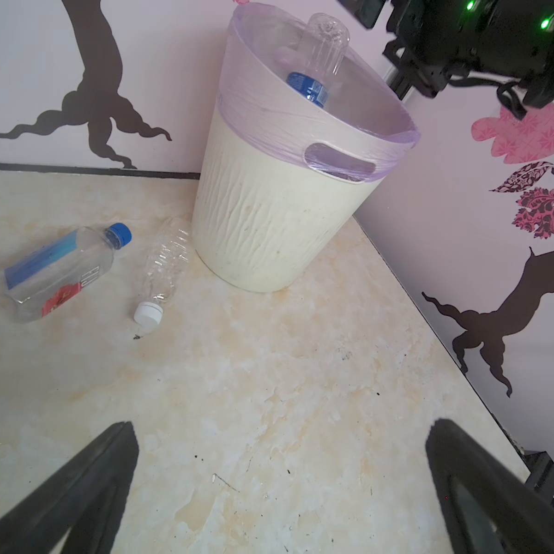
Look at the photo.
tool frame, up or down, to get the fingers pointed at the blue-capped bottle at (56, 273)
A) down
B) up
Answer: A
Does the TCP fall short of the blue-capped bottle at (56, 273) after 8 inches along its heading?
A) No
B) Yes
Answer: B
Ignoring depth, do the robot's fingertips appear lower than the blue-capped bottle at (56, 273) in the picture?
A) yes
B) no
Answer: A
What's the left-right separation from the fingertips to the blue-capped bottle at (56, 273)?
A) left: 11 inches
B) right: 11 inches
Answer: A
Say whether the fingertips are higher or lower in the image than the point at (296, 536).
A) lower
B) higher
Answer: B
